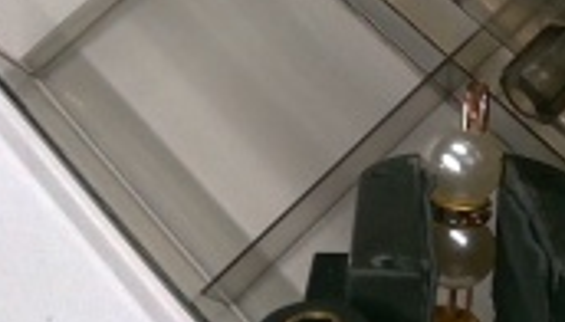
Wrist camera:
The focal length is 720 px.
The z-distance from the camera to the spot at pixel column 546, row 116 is 10 cm.
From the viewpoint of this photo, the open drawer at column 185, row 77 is 17 cm away.
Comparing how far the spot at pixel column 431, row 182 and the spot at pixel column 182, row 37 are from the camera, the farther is the spot at pixel column 182, row 37.
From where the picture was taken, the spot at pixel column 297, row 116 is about 16 cm away.
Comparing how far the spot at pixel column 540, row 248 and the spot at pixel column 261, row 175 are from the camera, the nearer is the spot at pixel column 540, row 248.
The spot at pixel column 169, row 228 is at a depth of 16 cm.
